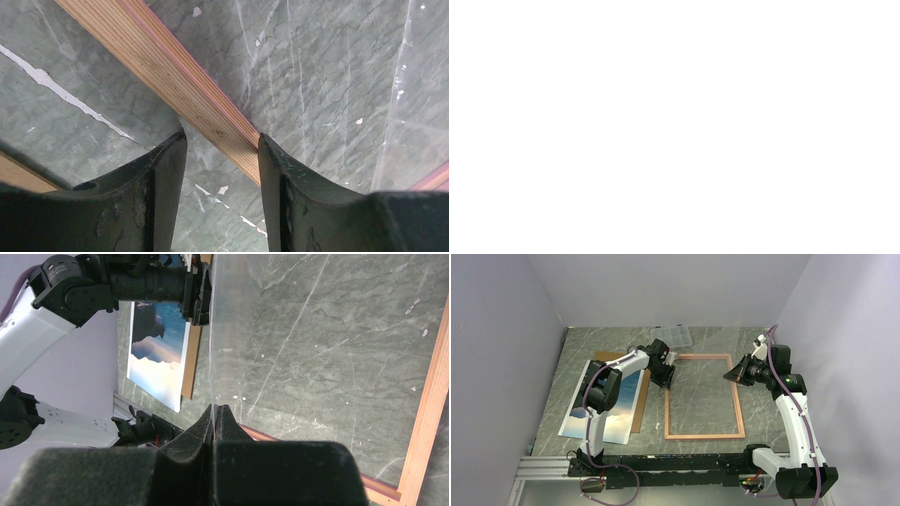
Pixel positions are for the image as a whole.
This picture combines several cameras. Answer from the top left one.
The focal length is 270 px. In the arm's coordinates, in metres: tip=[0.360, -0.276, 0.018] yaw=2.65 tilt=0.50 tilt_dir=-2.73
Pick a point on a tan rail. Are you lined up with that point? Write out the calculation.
Tan rail: pixel (150, 49)
Spot straight below the gripper: (220, 137)
Error right in the image ~ -0.032 m
Error up in the image ~ 0.057 m
Image right, in the arm's axes = (cos(yaw), sin(yaw)) = (cos(2.65), sin(2.65)) = (-0.882, 0.472)
Image up, in the arm's axes = (-sin(yaw), cos(yaw)) = (-0.472, -0.882)
Move = error right * image right + error up * image up = -0.032 * (-0.882, 0.472) + 0.057 * (-0.472, -0.882) = (0.001, -0.065) m
Goal = tip + move = (0.360, -0.276) + (0.001, -0.065) = (0.361, -0.341) m
Length of the move = sqrt(0.001**2 + (-0.065)**2) = 0.065 m
Lined up (within 0.02 m)? 0.065 >= 0.02, so no
